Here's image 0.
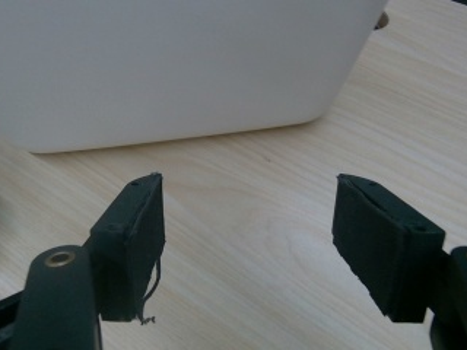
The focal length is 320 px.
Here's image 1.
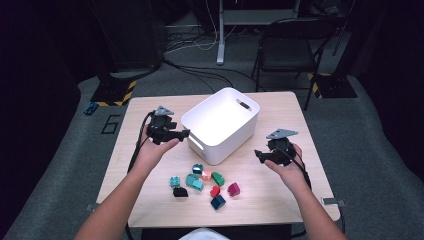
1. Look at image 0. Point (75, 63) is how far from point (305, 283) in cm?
Approximately 18 centimetres
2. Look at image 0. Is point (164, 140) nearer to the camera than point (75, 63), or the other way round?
Point (75, 63)
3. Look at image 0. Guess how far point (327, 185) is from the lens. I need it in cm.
Approximately 23 centimetres
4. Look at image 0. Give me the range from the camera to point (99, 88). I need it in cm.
Approximately 17 centimetres
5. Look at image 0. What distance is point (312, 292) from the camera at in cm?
Approximately 19 centimetres
